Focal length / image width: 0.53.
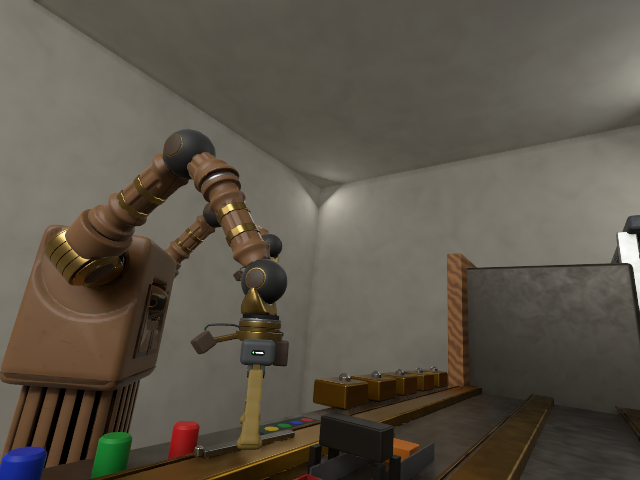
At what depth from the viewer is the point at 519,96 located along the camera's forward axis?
279.1 cm

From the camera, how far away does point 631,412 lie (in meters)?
1.247

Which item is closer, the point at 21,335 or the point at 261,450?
the point at 261,450

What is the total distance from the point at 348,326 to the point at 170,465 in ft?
12.303

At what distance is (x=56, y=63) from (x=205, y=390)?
9.043 feet

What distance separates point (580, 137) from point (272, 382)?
3879mm

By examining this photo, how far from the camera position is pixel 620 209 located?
9.595 feet

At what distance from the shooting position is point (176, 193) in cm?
305.2

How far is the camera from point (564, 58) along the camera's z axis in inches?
94.32

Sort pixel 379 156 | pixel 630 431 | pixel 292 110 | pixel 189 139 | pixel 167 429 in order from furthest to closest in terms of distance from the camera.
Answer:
pixel 379 156
pixel 292 110
pixel 167 429
pixel 630 431
pixel 189 139

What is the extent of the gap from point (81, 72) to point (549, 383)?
339.0 centimetres

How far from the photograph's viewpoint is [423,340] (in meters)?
3.564

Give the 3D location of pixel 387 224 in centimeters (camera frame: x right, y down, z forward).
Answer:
(79.6, -18.3, 414.4)

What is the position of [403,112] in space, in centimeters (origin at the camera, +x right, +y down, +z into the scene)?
(73.9, -112.9, 311.1)

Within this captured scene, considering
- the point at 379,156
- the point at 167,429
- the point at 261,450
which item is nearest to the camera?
the point at 261,450

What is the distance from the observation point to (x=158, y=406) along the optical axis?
9.095ft

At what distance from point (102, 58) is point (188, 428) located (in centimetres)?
302.3

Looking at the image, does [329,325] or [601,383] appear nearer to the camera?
[601,383]

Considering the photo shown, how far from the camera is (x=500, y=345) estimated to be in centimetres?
164.5

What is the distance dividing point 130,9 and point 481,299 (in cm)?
278.9

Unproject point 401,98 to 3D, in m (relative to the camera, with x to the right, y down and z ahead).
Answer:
(0.680, -1.181, 2.933)

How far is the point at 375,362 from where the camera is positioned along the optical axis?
12.443 feet

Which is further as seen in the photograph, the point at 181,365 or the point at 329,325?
the point at 329,325
